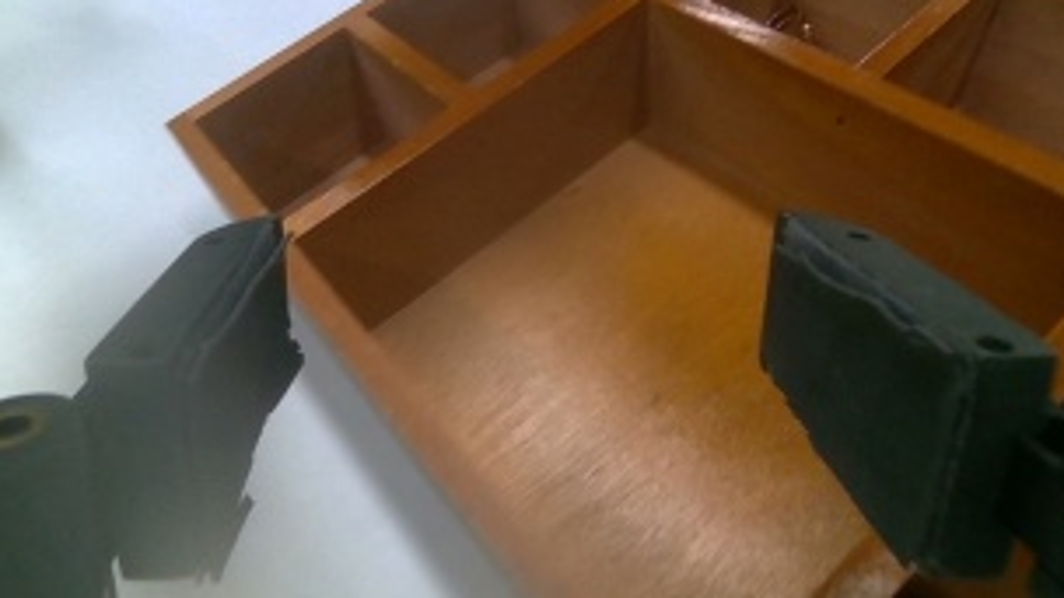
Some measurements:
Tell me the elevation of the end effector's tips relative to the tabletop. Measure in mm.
approx. 88 mm
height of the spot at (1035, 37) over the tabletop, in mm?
approx. 33 mm
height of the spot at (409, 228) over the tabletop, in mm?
approx. 30 mm
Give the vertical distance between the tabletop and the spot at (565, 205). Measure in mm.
approx. 0 mm
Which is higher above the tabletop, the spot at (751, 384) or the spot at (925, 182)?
the spot at (925, 182)
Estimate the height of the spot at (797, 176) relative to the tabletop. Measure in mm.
approx. 16 mm
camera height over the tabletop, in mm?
approx. 179 mm
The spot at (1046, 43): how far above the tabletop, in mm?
approx. 32 mm
